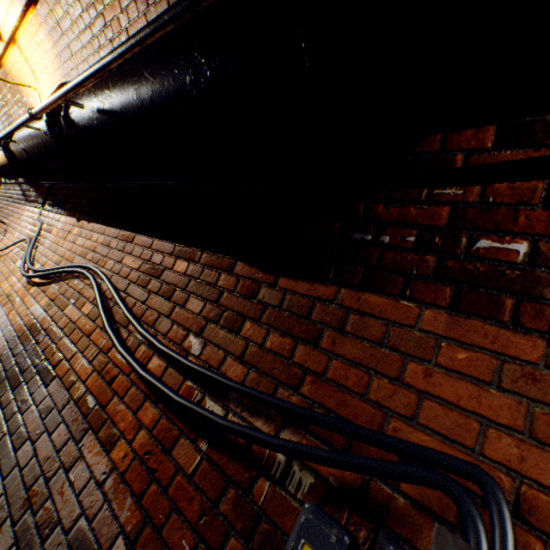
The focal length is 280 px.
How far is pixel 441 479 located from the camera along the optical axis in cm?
70

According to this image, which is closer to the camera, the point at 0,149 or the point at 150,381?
the point at 150,381

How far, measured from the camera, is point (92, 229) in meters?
2.89

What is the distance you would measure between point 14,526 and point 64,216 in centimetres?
339

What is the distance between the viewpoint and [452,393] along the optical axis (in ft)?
2.69

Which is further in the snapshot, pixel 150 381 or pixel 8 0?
pixel 8 0

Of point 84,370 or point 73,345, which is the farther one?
point 73,345

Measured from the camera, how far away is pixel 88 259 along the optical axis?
103 inches

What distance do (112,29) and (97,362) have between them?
273 cm

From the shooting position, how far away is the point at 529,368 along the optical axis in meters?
0.75

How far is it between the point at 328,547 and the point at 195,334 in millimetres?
1017

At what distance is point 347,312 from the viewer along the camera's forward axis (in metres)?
1.09

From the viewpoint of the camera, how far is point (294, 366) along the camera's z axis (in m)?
1.11

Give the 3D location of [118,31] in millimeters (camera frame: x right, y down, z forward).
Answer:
(-1317, -2045, 2309)

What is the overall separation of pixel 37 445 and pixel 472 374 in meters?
2.09

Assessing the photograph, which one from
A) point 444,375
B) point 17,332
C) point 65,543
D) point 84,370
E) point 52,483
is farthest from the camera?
point 17,332

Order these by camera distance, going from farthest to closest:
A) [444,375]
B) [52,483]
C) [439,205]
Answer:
[52,483], [439,205], [444,375]

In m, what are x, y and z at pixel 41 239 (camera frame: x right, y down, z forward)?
(-3.15, -0.48, 3.71)

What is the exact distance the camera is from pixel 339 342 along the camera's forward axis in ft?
3.47

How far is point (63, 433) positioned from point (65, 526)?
46cm

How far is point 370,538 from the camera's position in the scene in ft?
2.45

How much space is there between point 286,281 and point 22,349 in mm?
2331

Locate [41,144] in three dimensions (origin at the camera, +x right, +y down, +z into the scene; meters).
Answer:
(-1.91, -1.07, 2.25)
